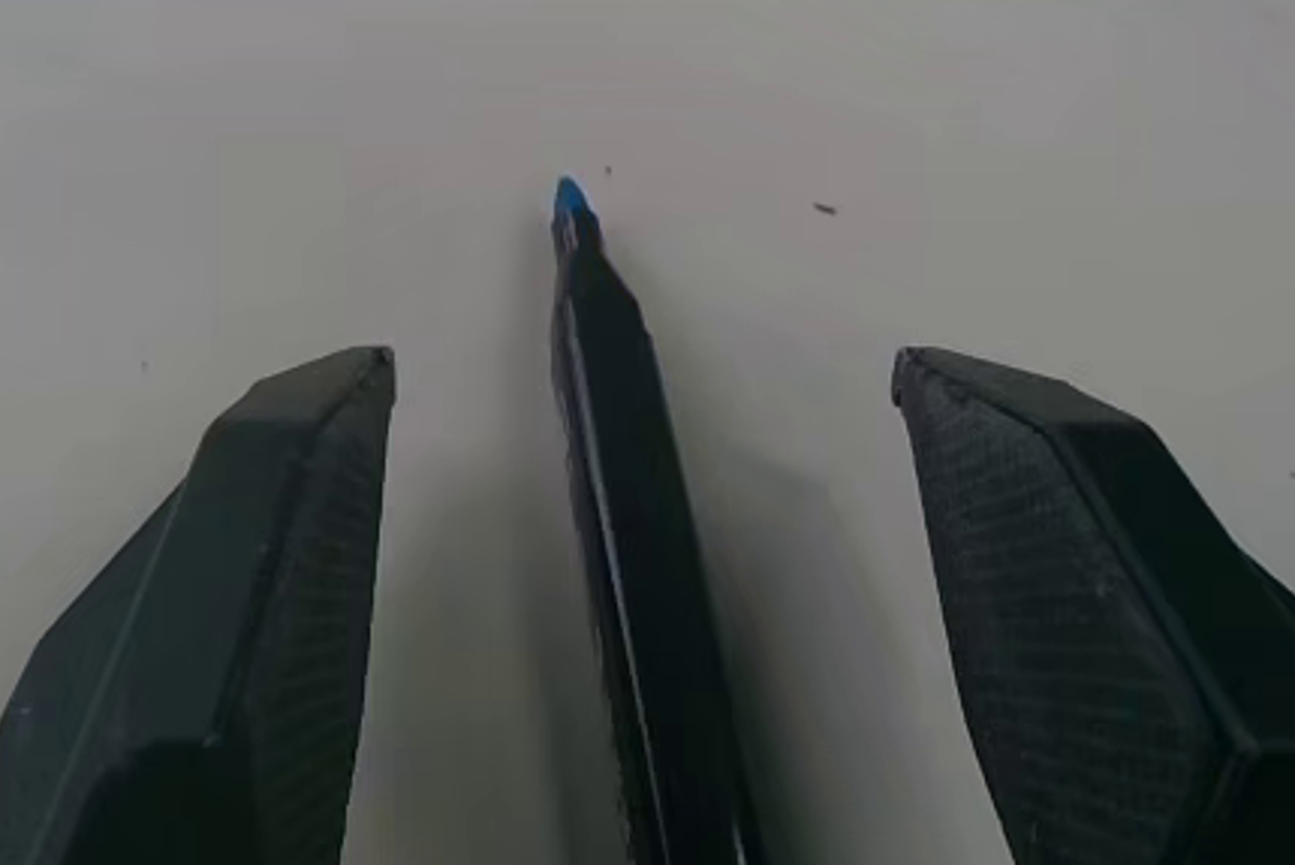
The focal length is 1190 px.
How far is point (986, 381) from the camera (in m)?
0.095
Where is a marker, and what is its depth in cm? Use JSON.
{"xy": [636, 592], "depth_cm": 10.4}
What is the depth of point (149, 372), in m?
0.116
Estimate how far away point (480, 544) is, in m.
0.111
